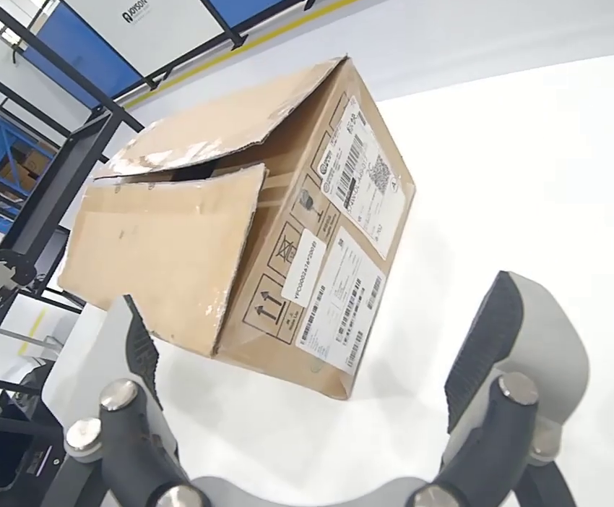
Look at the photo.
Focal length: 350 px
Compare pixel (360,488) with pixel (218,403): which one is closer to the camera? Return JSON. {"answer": "pixel (360,488)"}
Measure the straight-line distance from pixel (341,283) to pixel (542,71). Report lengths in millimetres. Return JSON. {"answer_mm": 310}
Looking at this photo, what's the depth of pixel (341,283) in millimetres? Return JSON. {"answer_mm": 288}
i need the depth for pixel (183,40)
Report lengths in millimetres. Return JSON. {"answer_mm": 3026}
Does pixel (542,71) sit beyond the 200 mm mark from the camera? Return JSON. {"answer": true}
